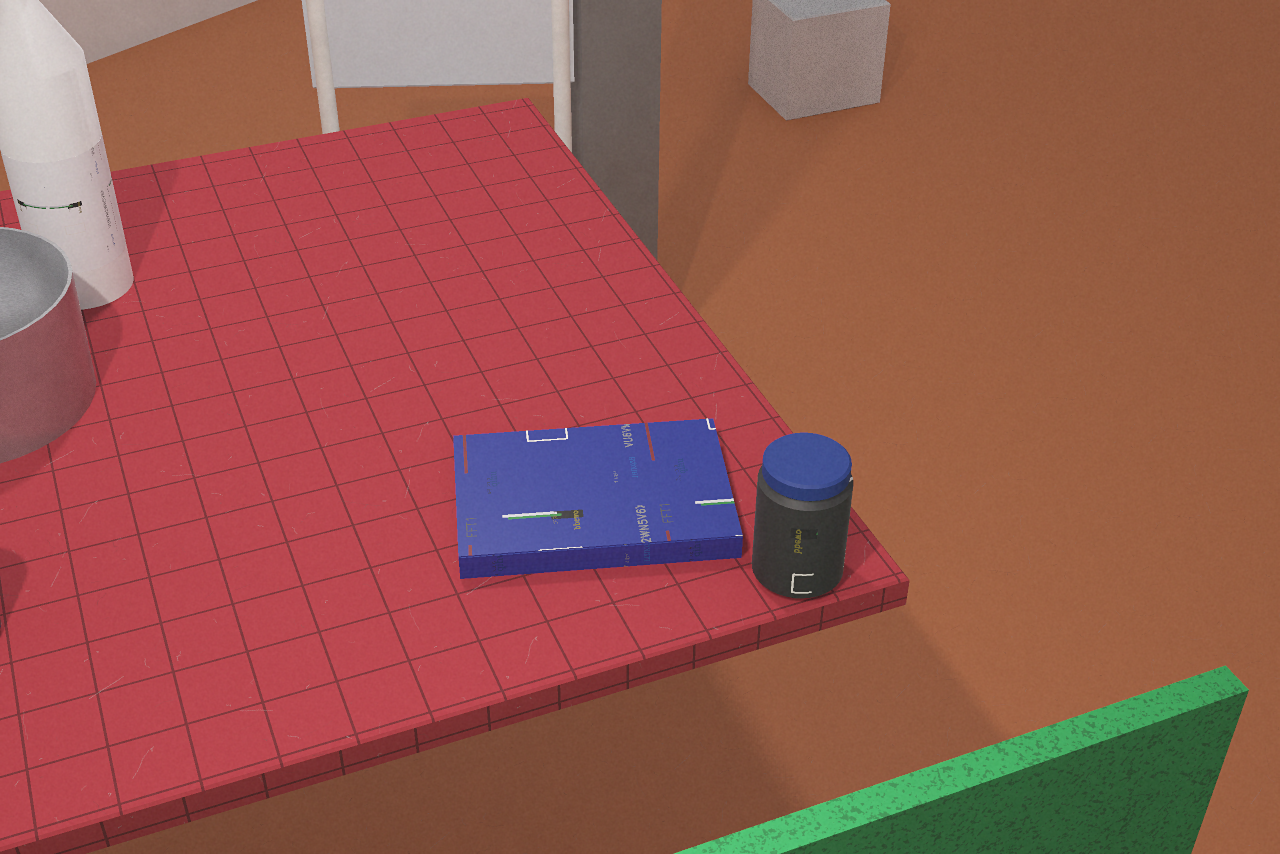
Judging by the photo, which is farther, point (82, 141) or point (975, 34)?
point (975, 34)

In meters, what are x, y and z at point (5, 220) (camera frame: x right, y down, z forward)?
(-0.645, -0.210, 1.626)

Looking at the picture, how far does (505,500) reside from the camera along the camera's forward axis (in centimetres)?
125.4

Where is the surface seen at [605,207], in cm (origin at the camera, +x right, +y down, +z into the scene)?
(-3.6, -22.7, 165.6)

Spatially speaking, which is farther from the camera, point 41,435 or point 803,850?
point 41,435

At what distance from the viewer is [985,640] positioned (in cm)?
247.4

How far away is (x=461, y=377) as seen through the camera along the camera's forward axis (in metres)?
1.420

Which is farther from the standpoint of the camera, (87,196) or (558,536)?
(87,196)

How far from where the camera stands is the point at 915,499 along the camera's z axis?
2.737 metres

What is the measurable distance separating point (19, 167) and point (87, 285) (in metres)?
0.128

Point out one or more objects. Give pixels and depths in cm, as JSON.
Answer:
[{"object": "book", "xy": [593, 498], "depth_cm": 125.7}]

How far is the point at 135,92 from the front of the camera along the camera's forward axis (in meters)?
3.924

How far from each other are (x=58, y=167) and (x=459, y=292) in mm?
374

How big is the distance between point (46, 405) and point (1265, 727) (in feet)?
5.886

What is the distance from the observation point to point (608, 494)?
1261 millimetres

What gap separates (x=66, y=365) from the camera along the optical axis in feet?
4.368

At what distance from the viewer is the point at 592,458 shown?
129.6 cm

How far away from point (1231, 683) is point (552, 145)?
107.2 centimetres
